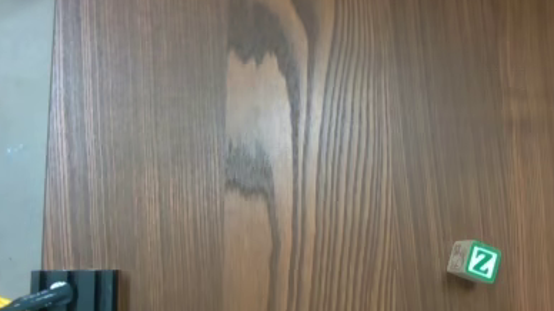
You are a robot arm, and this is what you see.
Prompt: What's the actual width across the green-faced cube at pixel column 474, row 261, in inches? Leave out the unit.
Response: 1.6

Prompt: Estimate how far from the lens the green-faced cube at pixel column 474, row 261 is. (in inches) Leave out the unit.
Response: 15.7

